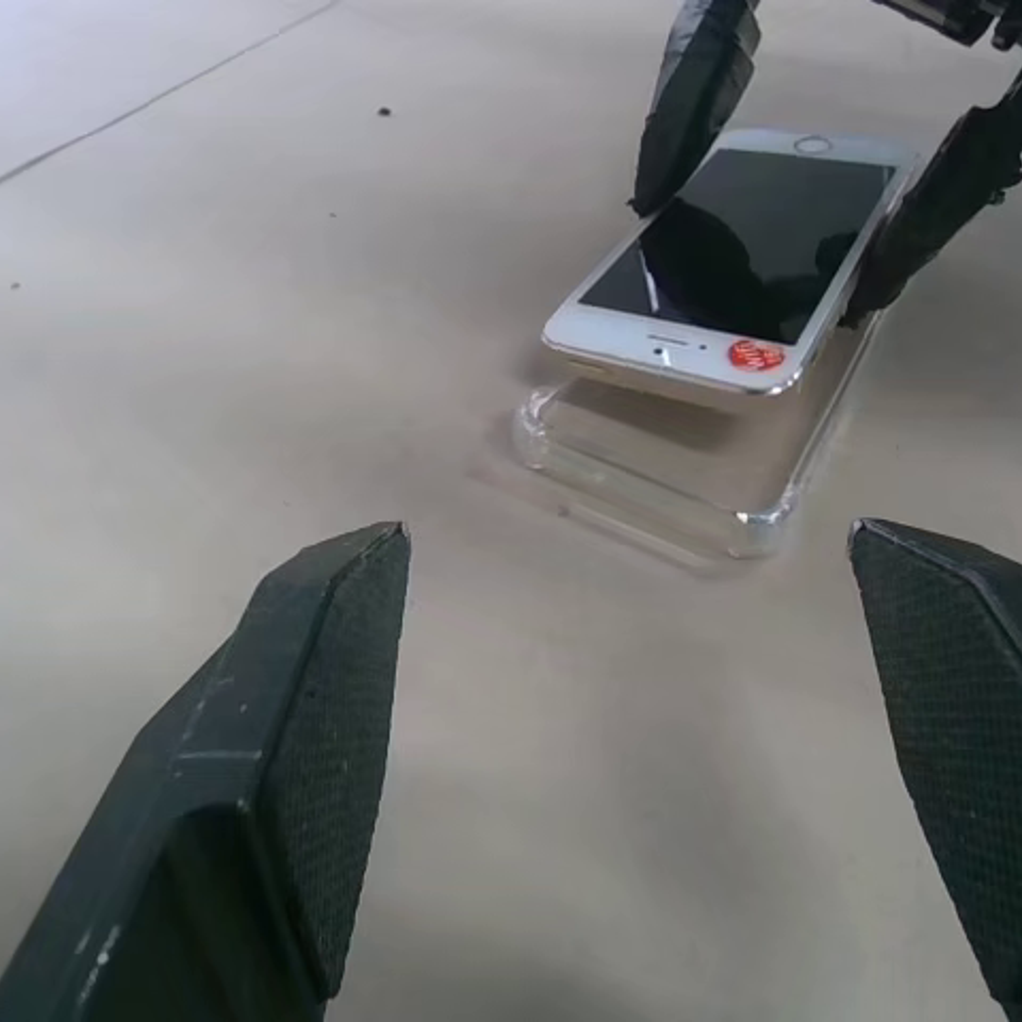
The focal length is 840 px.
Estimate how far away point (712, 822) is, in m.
0.120
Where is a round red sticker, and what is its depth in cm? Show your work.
Position in the image: (754, 356)
Edges: (729, 351), (783, 361)
Span in pixels = sqrt((783 - 729)^2 + (361 - 351)^2) = 55 px
True span: about 1.1 cm
Depth = focal length * true span / span in pixels = 840 * 1.1 / 55 = 16.8 cm
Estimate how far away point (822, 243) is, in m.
0.192
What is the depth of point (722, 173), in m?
0.223
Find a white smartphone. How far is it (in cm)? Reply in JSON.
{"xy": [712, 307], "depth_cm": 17.7}
